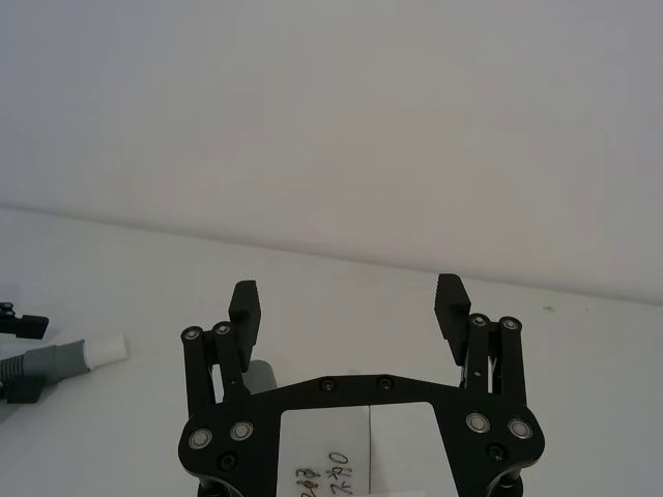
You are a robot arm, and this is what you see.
Question: What's the camera's distance to the surface at x=110, y=466 (meters)? Answer in JSON.
Answer: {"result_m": 0.243}

Question: Of the surface at x=613, y=391 and the surface at x=198, y=263, which one is farther from the camera? Answer in JSON.
Answer: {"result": "surface at x=198, y=263"}

Question: Calculate the distance from the surface at x=170, y=405 to the surface at x=324, y=89. Report lengths in meters. Answer in JSON.
Answer: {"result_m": 0.286}

Question: Is the surface at x=165, y=432 set back farther from the camera than the surface at x=438, y=209? Answer in JSON.
Answer: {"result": false}

Question: What is the distance between the surface at x=198, y=263 and the surface at x=110, y=466, measured point to point (meters)? Answer in JSON.
Answer: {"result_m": 0.203}

Question: Measure how far the surface at x=438, y=209 and the surface at x=613, y=391 are from each other. Report lengths in meters. Answer in JSON.
Answer: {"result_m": 0.211}

Question: Answer this for the image: the surface at x=170, y=405 closer to the camera than the surface at x=324, y=89? Answer in JSON.
Answer: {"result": true}

